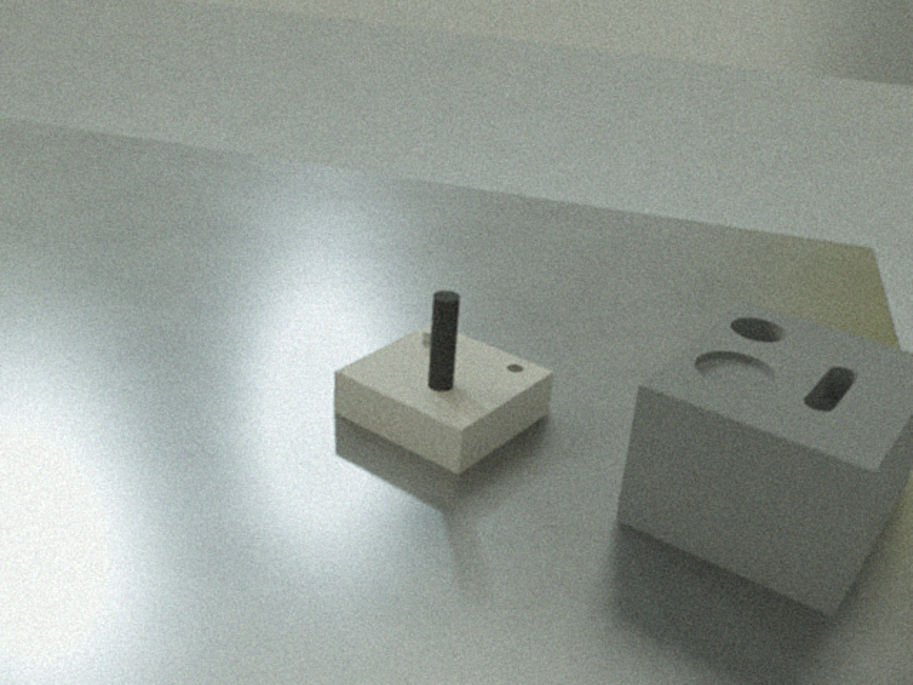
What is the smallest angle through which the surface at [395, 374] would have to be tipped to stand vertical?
90°.
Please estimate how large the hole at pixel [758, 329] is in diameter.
2.2 cm.
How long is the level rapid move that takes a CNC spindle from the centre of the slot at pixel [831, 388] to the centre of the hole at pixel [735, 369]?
3.4 cm.
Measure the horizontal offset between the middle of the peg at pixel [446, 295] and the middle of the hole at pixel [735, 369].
11.6 cm.
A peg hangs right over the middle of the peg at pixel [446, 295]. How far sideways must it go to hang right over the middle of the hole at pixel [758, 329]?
12.5 cm.
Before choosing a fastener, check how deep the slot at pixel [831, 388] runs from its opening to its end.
1.4 cm.
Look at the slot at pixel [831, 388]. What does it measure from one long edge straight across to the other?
1.1 cm.
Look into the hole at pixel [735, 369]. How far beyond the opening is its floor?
0.4 cm.
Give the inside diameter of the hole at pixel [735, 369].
3.0 cm.
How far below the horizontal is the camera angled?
27°.
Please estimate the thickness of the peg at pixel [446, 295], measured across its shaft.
1.1 cm.
